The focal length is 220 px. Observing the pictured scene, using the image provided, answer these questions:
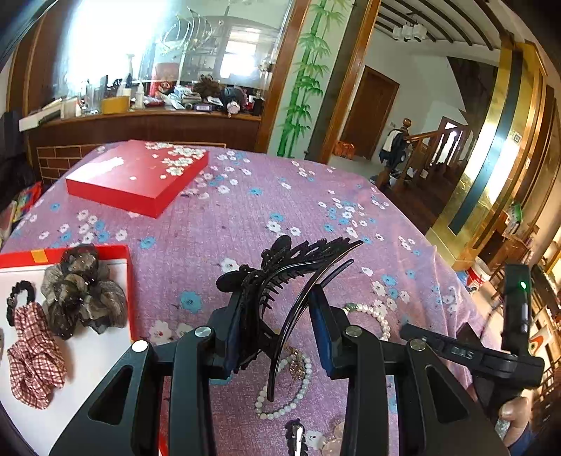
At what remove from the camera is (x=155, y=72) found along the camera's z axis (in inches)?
22.33

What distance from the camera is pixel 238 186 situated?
1.382 feet

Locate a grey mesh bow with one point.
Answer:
(84, 298)

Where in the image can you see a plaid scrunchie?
(33, 354)

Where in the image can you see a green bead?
(350, 307)

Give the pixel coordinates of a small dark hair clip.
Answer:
(296, 438)

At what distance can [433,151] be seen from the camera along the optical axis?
235.8cm

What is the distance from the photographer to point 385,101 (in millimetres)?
3641

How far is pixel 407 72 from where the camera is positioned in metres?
3.123

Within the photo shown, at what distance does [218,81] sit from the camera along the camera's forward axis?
0.649 m

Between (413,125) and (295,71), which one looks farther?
(413,125)

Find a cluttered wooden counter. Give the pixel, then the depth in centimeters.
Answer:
[158, 116], 54.5 centimeters

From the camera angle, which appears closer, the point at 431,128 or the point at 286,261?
the point at 286,261

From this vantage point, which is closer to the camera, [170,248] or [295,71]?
[170,248]

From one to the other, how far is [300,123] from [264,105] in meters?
0.240

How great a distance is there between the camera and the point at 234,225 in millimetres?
321

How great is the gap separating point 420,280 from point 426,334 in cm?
19.3

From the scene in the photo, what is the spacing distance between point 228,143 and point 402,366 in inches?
30.05

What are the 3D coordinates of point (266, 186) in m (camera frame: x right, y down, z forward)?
(-0.026, -0.102, 0.450)

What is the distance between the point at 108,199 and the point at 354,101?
15.420 ft

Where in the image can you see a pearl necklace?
(295, 389)

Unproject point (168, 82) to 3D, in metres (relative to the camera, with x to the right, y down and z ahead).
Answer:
(-0.435, -0.597, 0.608)

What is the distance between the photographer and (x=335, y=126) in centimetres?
72.3
